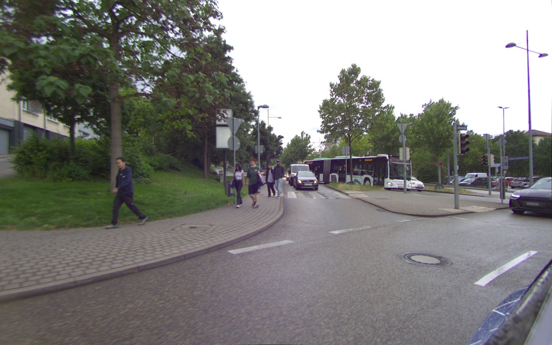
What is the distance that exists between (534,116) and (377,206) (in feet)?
55.1

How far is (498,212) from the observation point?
37.1ft

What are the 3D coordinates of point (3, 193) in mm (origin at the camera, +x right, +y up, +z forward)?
(-7693, -684, 8176)

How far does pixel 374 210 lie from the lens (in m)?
10.7

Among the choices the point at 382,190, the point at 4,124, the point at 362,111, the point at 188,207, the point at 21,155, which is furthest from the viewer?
the point at 4,124

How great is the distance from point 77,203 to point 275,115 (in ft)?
141

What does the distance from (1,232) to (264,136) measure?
116 feet

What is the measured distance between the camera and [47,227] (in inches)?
248

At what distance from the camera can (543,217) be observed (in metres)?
9.86

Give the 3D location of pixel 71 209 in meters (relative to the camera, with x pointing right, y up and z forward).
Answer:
(-5.18, -1.00, 7.35)

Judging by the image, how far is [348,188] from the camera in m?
21.4

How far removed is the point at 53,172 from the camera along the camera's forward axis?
38.9ft

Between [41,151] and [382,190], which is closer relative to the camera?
[41,151]

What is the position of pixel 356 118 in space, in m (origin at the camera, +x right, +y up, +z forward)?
(6.78, 3.97, 23.13)

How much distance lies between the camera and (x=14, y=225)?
6.15 m

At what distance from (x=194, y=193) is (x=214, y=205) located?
4133 mm

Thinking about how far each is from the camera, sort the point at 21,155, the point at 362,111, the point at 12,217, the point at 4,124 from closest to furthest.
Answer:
1. the point at 12,217
2. the point at 21,155
3. the point at 362,111
4. the point at 4,124

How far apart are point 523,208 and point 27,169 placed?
63.3ft

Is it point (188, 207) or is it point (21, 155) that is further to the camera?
point (21, 155)

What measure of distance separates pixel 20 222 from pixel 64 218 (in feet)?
2.55

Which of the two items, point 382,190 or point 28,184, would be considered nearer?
point 28,184

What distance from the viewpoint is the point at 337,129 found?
75.9 feet

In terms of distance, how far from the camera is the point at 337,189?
21349mm
